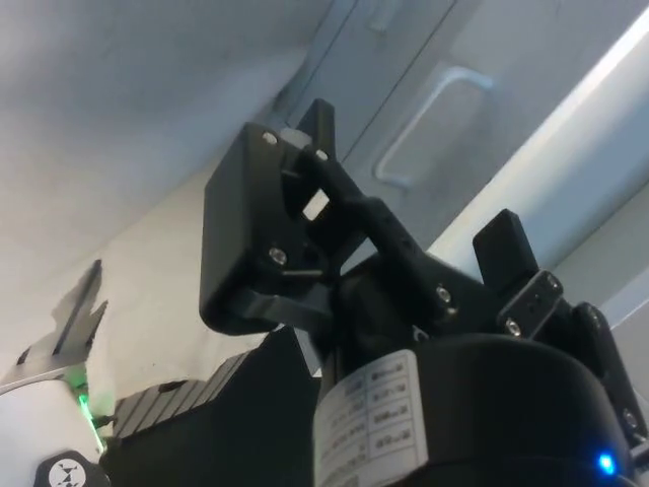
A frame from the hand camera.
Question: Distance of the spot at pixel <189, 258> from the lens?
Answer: 28.4 inches.

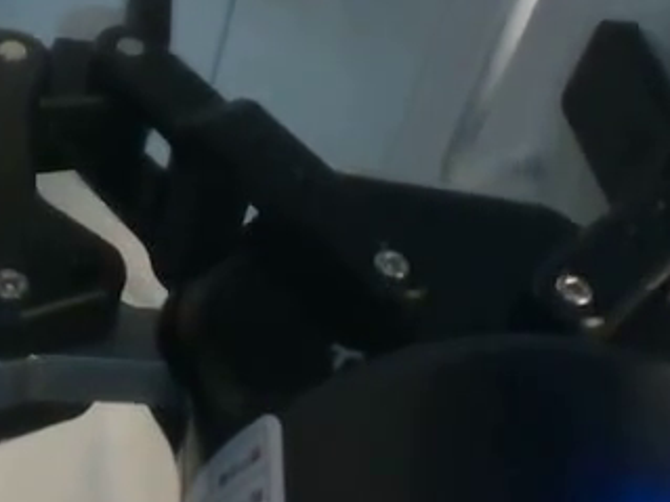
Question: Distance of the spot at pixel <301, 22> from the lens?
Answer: 13.2 inches.

